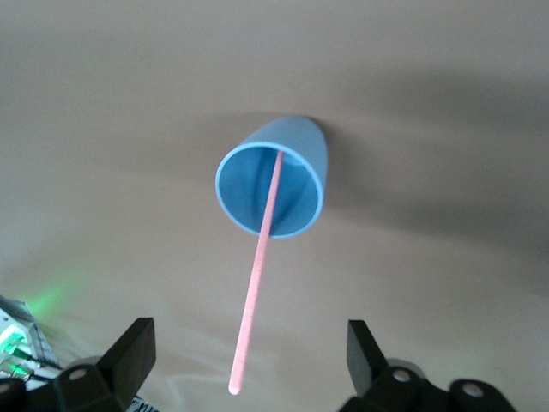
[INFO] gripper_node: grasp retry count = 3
[request] Which is the more faraway one, the surface at (398,213) or the pink chopstick at (256,271)?
[reply] The surface at (398,213)
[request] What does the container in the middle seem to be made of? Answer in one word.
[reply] Plastic
[request] which is deeper the surface at (252,301) or the surface at (525,277)
[reply] The surface at (525,277)
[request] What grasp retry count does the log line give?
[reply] The log line gives a grasp retry count of 3.
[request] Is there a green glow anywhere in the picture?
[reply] Yes, there is a green glow at the left side.
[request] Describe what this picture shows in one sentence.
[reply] A blue cup lies on its side on a pale surface with a thin pink stick poking out of it, and black gripper fingers show at the bottom edge.
